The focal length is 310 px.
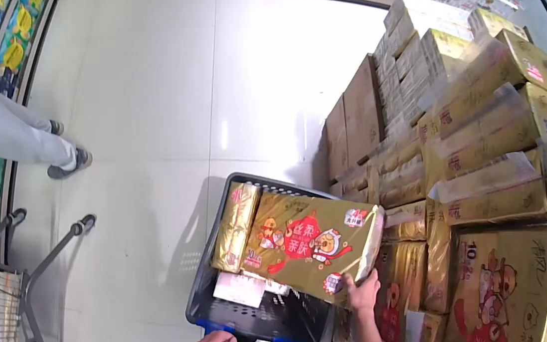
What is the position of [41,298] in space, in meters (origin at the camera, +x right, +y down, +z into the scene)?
(-1.212, 0.670, 1.194)

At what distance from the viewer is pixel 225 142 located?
1.428 meters

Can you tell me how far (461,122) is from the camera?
48.6 centimetres

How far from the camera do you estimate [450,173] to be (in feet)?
1.767

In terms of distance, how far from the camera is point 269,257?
2.934ft

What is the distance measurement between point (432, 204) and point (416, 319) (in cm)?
23.9

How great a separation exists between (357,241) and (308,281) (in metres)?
0.168

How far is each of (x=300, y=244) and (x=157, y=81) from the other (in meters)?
1.148

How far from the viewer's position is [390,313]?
27.63 inches

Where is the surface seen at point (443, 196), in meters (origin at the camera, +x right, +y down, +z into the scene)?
(0.330, 0.037, 0.524)

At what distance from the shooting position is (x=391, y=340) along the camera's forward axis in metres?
0.651

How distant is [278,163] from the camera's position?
143.8 cm

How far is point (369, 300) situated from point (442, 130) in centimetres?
38.7

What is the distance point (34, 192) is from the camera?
130.8cm

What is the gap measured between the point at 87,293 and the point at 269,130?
1.187 meters

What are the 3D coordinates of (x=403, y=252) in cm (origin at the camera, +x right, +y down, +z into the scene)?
(33.1, 18.5, 69.7)

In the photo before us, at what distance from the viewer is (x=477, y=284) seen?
435 millimetres
